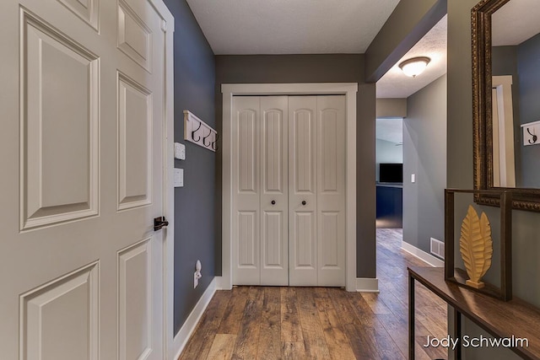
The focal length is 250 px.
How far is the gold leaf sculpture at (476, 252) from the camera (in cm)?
98.8
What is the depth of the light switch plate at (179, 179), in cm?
162.8
